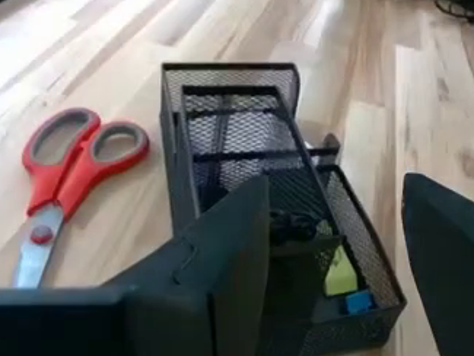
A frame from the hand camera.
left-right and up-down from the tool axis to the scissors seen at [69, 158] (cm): 16.6 to the left and 7.9 down
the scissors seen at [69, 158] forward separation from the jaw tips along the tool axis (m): 0.190
